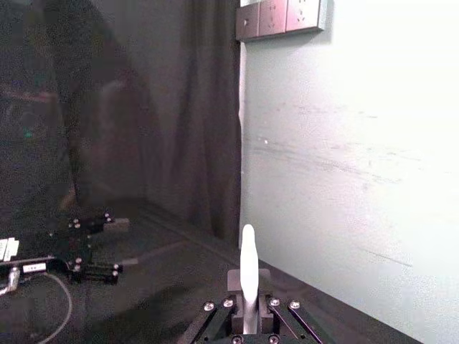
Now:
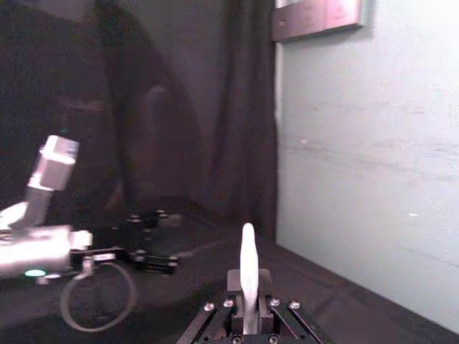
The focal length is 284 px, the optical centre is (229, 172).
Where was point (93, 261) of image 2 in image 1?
[22, 273]
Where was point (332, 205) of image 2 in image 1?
[292, 206]
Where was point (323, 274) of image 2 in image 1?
[279, 277]
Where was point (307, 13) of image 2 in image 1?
[270, 14]
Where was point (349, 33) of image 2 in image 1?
[310, 36]
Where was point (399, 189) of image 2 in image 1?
[355, 191]
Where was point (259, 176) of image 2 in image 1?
[222, 177]
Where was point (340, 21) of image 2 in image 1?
[301, 24]
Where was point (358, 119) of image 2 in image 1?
[317, 121]
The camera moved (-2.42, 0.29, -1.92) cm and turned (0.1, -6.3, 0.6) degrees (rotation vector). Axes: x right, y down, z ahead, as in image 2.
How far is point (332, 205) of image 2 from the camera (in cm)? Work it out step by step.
Match in image 1: (292, 206)
Lens distortion: small
With the camera's turn undone = (292, 206) rotated by (-0.1, 6.3, -0.6) degrees = (326, 207)
Shift in x = 326 − 332 = -6 px, too small to triangulate
Depth by eye ≈ 84.9 cm
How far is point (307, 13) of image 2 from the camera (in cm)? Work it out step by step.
Match in image 1: (270, 14)
Lens distortion: small
With the camera's turn undone = (270, 14) rotated by (-0.1, 6.3, -0.6) degrees = (301, 11)
Shift in x = 301 − 307 = -6 px, too small to triangulate
Depth by eye ≈ 76.5 cm
